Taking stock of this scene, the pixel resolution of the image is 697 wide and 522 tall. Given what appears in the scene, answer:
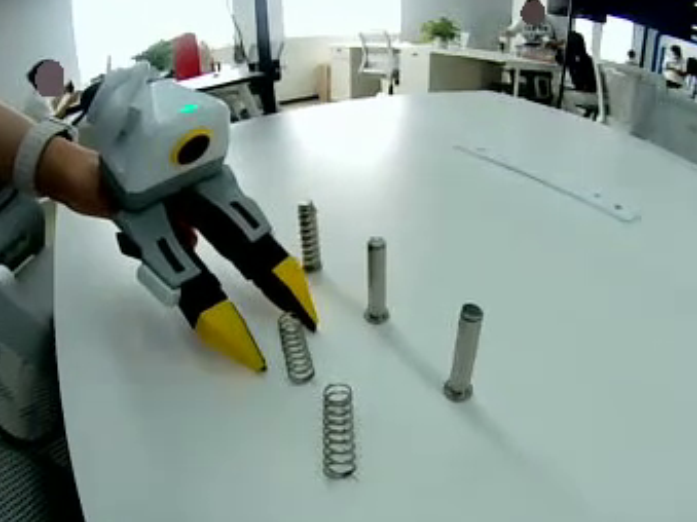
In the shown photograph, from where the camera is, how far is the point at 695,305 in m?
0.304

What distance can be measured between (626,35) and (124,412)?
508.2 cm

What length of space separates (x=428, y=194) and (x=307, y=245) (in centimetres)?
19.9

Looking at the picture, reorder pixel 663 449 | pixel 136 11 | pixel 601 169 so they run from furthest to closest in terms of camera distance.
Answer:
1. pixel 136 11
2. pixel 601 169
3. pixel 663 449

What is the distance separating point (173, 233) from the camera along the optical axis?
260 millimetres

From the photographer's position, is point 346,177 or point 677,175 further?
point 677,175

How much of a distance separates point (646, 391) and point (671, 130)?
3.090 feet

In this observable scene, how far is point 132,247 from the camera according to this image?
24.8 centimetres

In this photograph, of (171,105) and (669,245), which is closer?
(171,105)

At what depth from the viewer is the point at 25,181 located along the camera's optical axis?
0.821ft

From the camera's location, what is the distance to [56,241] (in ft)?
1.511

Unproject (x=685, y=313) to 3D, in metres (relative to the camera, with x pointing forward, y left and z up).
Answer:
(0.294, -0.289, -0.029)

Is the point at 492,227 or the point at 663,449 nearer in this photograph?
the point at 663,449

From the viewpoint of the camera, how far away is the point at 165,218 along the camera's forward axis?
0.261 metres

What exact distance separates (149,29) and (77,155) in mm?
4196

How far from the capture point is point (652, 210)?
1.579 feet

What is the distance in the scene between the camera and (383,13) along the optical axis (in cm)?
427.3

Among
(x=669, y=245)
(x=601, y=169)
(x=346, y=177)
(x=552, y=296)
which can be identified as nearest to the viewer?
(x=552, y=296)

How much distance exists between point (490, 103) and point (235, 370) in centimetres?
98.4

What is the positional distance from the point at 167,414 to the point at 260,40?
1.096 meters

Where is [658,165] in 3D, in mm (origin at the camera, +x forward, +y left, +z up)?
(686, -593, 220)

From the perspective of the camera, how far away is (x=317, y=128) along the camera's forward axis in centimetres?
76.6

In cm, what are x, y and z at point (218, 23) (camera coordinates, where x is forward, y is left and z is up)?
(366.0, 122.7, 235.2)
